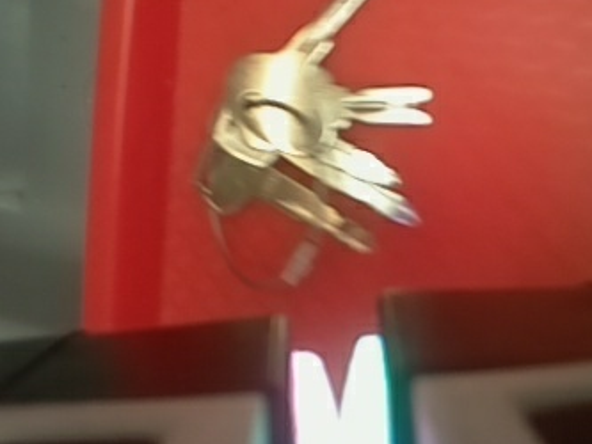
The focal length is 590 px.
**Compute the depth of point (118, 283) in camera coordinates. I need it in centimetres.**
16.7 centimetres.

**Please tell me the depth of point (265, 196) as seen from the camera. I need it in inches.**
6.3 inches.

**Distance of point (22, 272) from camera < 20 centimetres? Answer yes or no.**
No.

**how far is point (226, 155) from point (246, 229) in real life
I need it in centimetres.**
2.1 centimetres.

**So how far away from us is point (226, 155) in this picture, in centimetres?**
16.1 centimetres.

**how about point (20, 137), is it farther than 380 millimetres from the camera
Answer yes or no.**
No.

